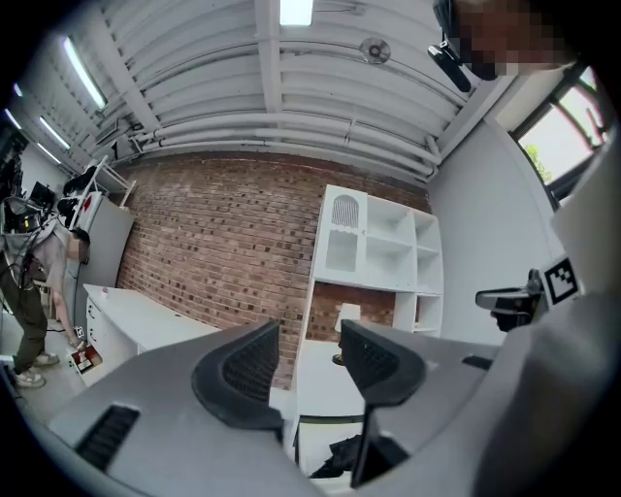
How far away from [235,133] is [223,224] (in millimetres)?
997

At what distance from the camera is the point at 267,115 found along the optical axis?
41.03 inches

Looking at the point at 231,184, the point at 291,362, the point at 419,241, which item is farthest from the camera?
the point at 231,184

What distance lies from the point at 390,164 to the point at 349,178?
49.0 centimetres

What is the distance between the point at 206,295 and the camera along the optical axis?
1.020 meters

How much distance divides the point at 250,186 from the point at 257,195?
13.9cm

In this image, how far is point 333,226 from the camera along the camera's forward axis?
900 mm

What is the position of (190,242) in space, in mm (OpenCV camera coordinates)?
(-1083, -38, 1135)

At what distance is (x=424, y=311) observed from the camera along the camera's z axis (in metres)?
0.947

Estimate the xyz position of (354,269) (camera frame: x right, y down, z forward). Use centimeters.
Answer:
(27.4, 13.6, 83.1)

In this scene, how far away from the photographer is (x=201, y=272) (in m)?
1.071

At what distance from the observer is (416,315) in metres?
1.057

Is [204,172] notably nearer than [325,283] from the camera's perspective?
No

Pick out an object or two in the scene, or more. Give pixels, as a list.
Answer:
- umbrella [340, 451]

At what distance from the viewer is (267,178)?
1.374 m

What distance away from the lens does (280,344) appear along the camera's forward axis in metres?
0.967

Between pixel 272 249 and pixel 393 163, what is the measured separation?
156.7 centimetres

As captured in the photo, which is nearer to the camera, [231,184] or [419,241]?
[419,241]
